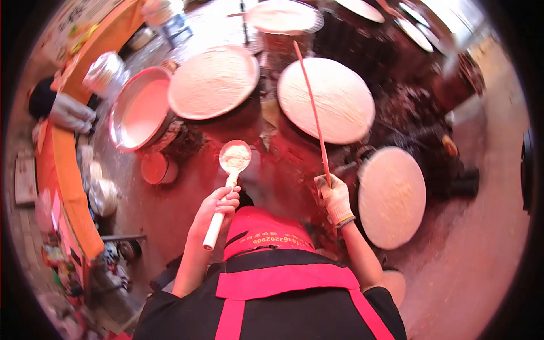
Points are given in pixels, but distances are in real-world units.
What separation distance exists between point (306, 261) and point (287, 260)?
1.34 inches

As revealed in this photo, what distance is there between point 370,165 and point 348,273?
0.417 meters

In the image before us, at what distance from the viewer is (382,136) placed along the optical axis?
123.2cm

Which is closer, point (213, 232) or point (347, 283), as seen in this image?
point (347, 283)

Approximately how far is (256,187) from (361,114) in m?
0.950

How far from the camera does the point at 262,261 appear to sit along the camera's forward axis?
0.809ft

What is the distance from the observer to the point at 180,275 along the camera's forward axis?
0.942 feet

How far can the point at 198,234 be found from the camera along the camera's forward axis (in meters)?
0.299

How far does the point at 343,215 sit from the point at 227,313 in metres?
0.324

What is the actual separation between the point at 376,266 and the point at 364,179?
300mm

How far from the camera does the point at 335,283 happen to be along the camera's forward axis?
210mm

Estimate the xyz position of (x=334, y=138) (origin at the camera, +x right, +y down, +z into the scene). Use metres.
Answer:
(0.223, -0.113, 0.556)

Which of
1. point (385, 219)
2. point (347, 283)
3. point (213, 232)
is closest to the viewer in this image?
point (347, 283)

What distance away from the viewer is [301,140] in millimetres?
650

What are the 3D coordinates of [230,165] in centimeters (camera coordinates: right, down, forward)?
(-10.7, -1.7, 47.5)

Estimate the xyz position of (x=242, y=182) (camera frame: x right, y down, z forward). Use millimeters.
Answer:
(-201, 77, 1296)

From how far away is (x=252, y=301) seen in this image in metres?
0.174

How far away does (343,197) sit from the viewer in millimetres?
391

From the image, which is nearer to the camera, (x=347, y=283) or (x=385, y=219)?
(x=347, y=283)

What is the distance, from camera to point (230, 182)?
416mm

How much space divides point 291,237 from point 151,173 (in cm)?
120.7

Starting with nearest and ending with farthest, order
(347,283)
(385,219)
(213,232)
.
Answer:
(347,283)
(213,232)
(385,219)
